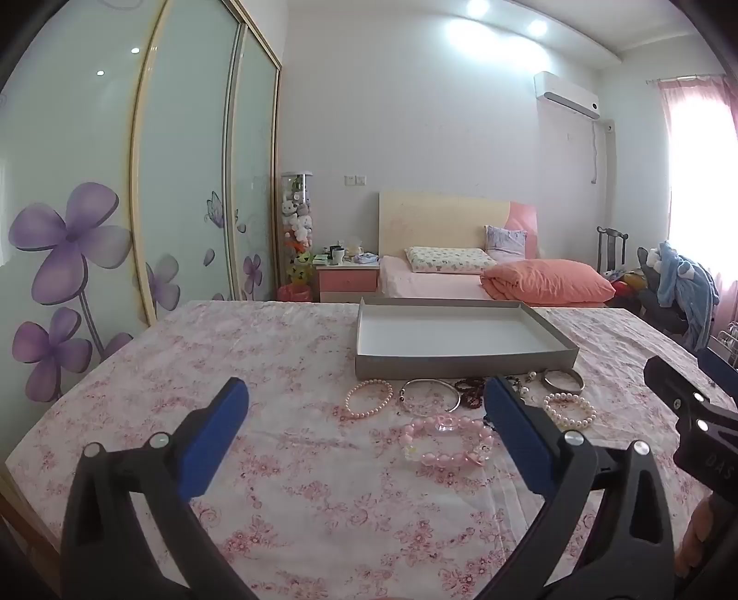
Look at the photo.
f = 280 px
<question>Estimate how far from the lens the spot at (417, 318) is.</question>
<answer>About 20.0 inches from the camera.</answer>
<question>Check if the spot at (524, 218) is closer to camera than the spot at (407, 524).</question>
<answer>No.</answer>
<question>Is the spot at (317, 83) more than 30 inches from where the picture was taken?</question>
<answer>Yes.</answer>
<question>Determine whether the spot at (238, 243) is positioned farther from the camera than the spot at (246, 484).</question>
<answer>Yes.</answer>
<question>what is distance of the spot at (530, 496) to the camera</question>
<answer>Its depth is about 6.5 inches.</answer>
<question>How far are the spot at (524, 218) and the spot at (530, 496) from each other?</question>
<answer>Roughly 103.6 inches.</answer>
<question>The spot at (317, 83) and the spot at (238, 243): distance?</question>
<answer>Roughly 63.0 inches in a straight line.</answer>
